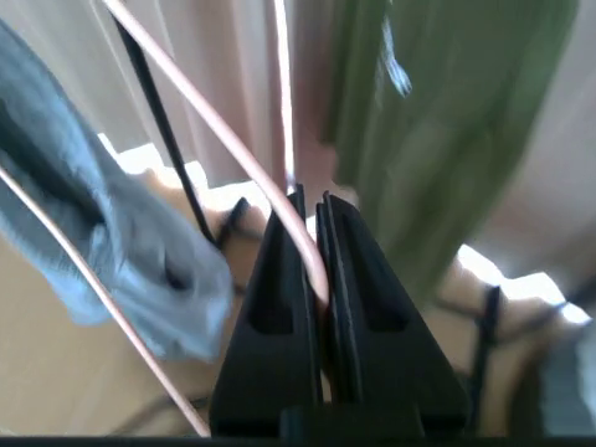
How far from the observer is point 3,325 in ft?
3.32

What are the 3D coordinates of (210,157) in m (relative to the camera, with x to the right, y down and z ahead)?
(-0.221, -0.167, 1.003)

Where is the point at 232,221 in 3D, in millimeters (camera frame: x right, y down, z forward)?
(-179, -6, 1093)

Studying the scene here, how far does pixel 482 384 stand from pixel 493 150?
85.2 centimetres

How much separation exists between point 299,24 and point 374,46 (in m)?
0.20

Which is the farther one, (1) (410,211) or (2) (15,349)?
(2) (15,349)

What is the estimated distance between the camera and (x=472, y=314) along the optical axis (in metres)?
0.99

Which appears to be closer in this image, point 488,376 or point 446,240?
point 446,240

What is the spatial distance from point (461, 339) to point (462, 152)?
0.82 m

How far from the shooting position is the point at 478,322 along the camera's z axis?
38.58 inches

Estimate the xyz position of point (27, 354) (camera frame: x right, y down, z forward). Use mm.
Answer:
(-680, 330, 978)

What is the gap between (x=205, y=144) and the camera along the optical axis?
0.97m

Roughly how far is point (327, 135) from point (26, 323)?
909 mm

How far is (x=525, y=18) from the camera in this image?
19.2cm

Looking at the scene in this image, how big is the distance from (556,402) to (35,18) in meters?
1.22

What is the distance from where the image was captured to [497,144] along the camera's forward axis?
23.3 centimetres

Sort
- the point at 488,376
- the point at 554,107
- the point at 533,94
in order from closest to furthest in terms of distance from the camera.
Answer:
the point at 533,94 → the point at 554,107 → the point at 488,376

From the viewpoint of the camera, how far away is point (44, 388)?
94.1 cm

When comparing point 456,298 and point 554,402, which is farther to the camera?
point 456,298

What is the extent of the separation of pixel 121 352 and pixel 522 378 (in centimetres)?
93.1

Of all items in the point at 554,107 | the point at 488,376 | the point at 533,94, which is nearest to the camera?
the point at 533,94

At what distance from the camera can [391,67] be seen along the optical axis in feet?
1.22

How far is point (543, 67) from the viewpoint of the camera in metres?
0.19
